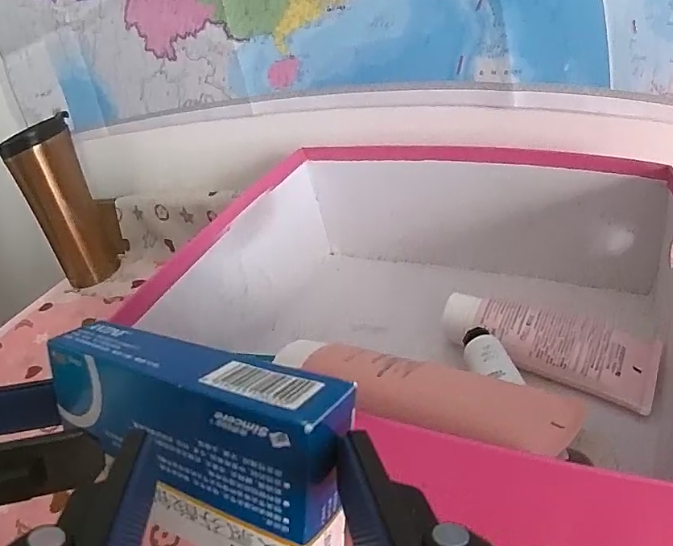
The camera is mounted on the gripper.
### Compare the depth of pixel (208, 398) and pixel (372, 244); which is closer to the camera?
pixel (208, 398)

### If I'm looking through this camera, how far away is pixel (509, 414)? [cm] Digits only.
20.7

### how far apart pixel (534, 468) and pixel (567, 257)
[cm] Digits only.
24.7

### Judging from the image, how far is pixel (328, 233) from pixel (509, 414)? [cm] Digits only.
26.5

